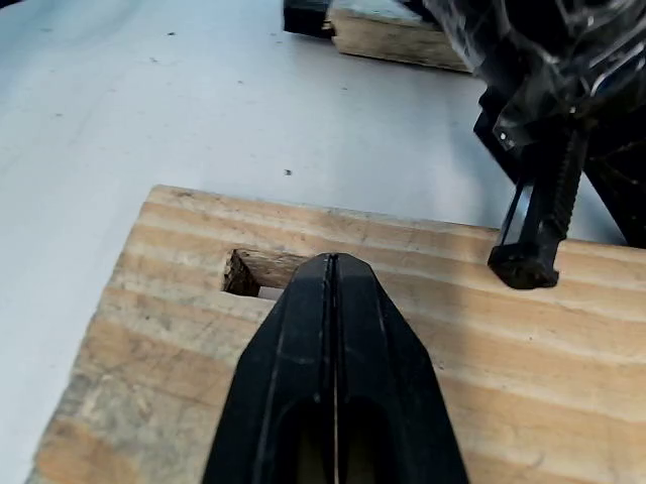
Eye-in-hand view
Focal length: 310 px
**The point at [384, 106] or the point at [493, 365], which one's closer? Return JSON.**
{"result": "point at [493, 365]"}

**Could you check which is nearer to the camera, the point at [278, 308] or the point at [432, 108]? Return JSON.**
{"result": "point at [278, 308]"}

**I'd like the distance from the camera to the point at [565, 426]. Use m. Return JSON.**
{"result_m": 0.084}

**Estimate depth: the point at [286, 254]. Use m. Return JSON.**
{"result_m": 0.106}

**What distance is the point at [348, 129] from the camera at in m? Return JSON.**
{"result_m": 0.147}

